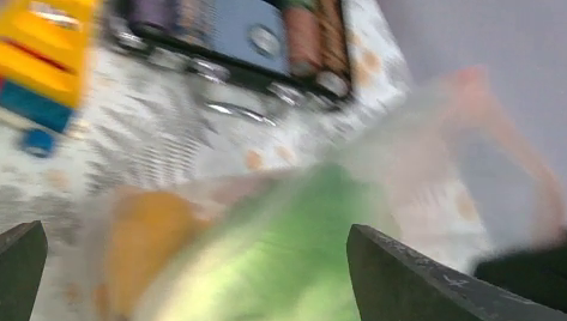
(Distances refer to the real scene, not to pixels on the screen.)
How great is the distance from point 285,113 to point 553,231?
360 millimetres

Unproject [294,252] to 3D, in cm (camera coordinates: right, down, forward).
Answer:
(0.5, 5.0, 28.3)

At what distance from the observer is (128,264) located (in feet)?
1.01

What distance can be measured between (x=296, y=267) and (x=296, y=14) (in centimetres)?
39.8

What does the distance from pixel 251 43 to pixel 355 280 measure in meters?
0.45

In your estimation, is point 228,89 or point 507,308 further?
point 228,89

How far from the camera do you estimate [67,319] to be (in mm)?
383

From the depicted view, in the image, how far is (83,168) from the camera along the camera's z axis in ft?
1.41

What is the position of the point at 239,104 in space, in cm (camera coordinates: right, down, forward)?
(-5.0, -6.1, 56.4)

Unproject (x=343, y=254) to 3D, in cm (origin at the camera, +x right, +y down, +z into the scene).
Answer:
(3.0, 5.0, 28.0)

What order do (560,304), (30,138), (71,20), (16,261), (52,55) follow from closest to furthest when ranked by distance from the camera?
(16,261), (560,304), (71,20), (52,55), (30,138)

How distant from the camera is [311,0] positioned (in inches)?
24.68

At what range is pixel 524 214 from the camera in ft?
0.94

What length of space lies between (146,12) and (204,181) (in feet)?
0.56

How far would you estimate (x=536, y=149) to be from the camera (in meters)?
0.75

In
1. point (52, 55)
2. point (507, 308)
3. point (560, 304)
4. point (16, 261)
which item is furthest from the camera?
point (52, 55)

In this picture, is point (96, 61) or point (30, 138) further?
point (96, 61)

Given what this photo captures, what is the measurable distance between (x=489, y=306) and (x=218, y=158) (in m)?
0.45

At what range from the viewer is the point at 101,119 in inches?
17.99

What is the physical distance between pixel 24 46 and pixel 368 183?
26.6 cm

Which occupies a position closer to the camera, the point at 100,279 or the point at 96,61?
the point at 100,279

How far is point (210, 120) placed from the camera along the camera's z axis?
1.752ft

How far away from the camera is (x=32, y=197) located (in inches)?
15.57
